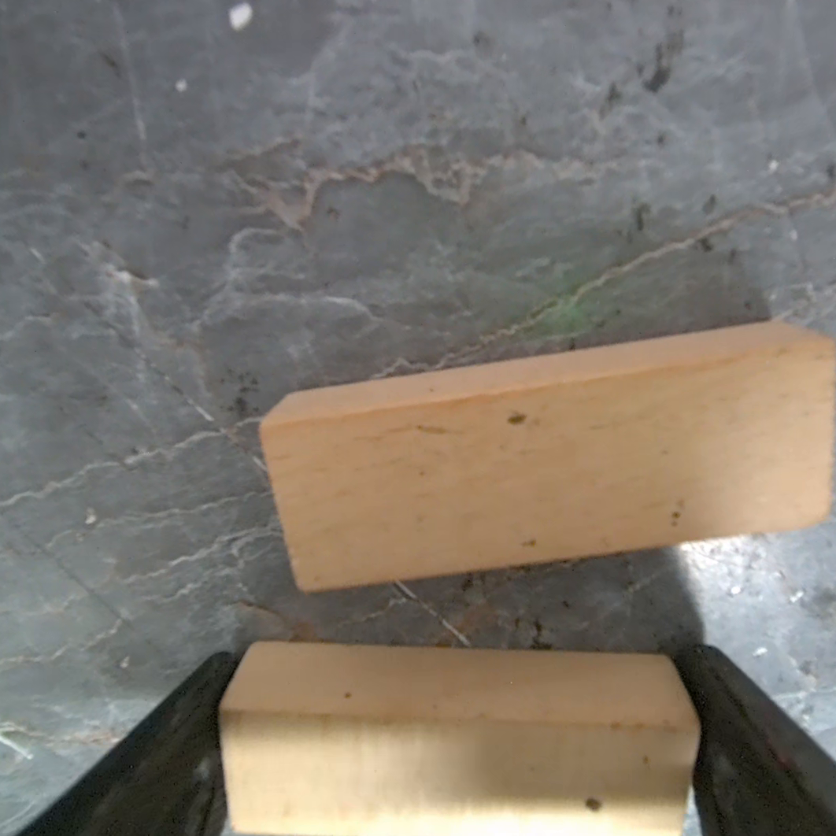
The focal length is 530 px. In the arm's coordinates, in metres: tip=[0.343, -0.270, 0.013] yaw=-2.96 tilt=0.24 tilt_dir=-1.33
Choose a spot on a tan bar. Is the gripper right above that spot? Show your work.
Tan bar: at (455, 756)
Where the gripper would land: (456, 691)
Error right in the picture ≈ 0.000 m
Error up in the picture ≈ 0.001 m
Picture right, in the arm's axes = (cos(yaw), sin(yaw)) = (cos(-2.96), sin(-2.96)) = (-0.984, -0.181)
Picture up, in the arm's axes = (-sin(yaw), cos(yaw)) = (0.181, -0.984)
Move = error right · picture right + error up · picture up = 0.000 · (-0.984, -0.181) + 0.001 · (0.181, -0.984) = (0.000, -0.001) m
Goal = tip + move = (0.343, -0.270) + (0.000, -0.001) = (0.343, -0.271) m
Length of the move = √(0.000² + (-0.001)²) = 0.001 m
Lined up (within 0.02 m)? 0.001 < 0.02, so yes
